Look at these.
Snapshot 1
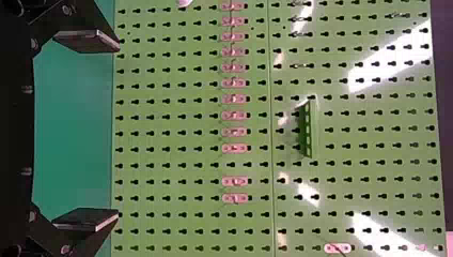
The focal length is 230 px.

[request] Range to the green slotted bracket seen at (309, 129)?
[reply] 65.1 centimeters
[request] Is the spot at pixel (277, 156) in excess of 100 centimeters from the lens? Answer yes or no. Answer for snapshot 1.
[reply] no
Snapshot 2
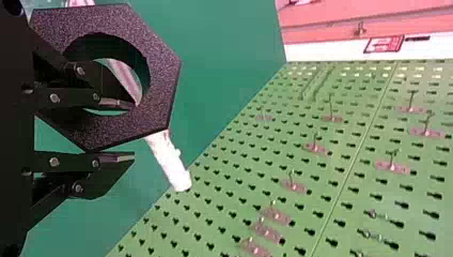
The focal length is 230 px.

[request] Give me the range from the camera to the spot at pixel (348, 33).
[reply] 158.5 centimeters
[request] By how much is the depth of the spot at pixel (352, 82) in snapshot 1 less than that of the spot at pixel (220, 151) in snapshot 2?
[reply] 15.7 centimeters
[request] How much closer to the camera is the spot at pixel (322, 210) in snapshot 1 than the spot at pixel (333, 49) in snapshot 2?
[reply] 78.6 centimeters
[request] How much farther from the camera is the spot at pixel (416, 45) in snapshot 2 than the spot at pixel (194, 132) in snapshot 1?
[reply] 48.8 centimeters
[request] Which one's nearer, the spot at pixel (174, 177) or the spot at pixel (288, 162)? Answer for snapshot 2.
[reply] the spot at pixel (174, 177)
